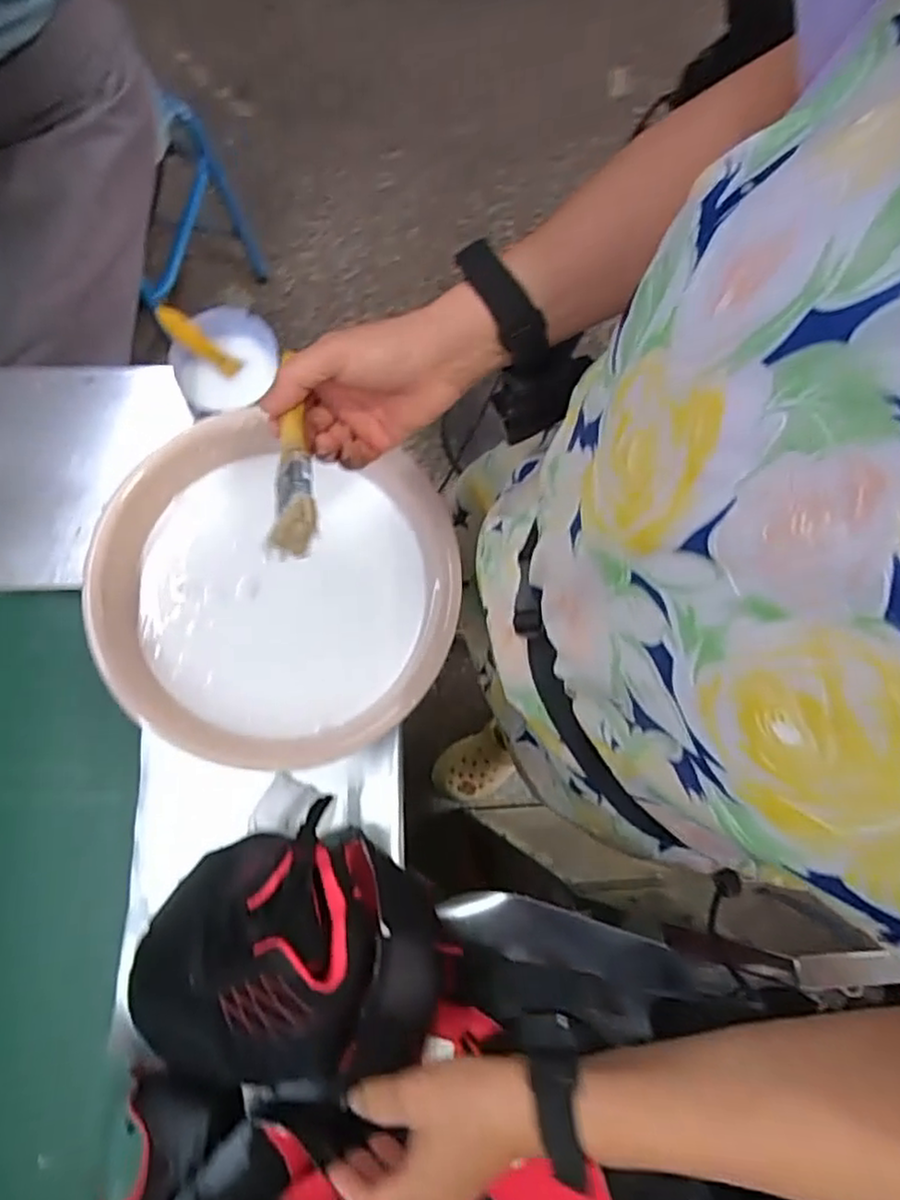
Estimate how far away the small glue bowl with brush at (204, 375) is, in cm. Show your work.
Opposite edges: (221, 306), (221, 414)
Real size across the view ~ 10.3 cm
Size in pixels = 414 - 306 = 108 px
Focal length ~ 680 px
Distance = focal length * real size / size in pixels = 680 * 10.3 / 108 = 64.9 cm
